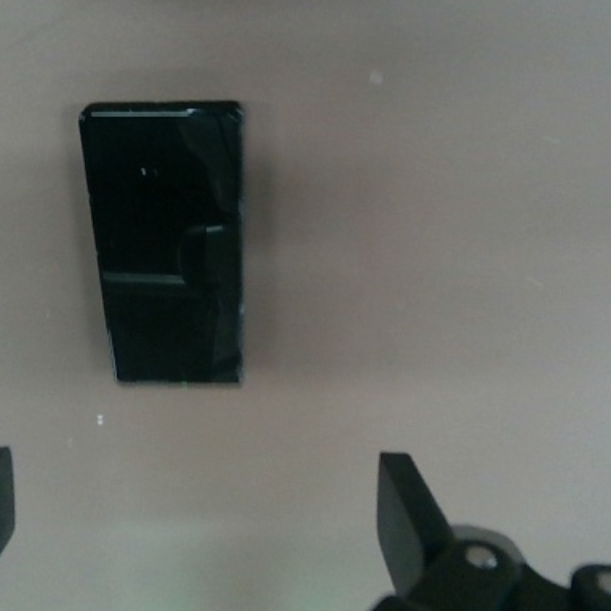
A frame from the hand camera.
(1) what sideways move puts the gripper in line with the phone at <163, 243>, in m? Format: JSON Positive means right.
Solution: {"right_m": -0.026}
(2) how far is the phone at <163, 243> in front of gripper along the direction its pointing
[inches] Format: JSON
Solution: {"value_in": 5.6}
